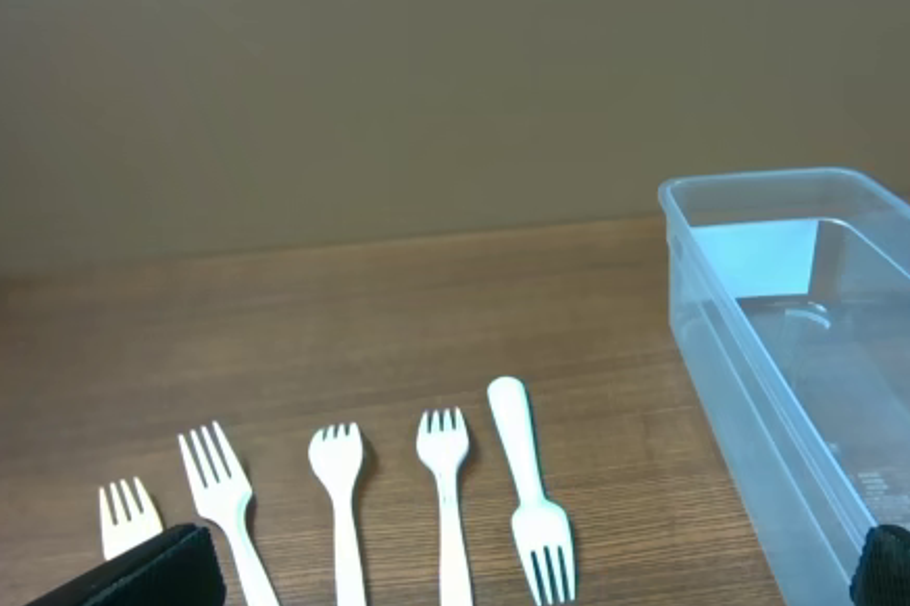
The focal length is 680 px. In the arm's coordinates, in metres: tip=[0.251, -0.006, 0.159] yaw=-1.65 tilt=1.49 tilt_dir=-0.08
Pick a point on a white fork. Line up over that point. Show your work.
White fork: at (219, 484)
Where the gripper would land: below the image
Error right in the image ≈ -0.180 m
Error up in the image ≈ 0.196 m
Image right, in the arm's axes = (cos(yaw), sin(yaw)) = (cos(-1.65), sin(-1.65)) = (-0.079, -0.997)
Image up, in the arm's axes = (-sin(yaw), cos(yaw)) = (0.997, -0.079)
Move = error right × image right + error up × image up = -0.180 × (-0.079, -0.997) + 0.196 × (0.997, -0.079) = (0.210, 0.164) m
New position = tip + move = (0.251, -0.006) + (0.210, 0.164) = (0.461, 0.158) m
Distance to move = √(0.210² + 0.164²) = 0.266 m
Lined up before moving (within 0.02 m)? 0.266 ≥ 0.02, so no
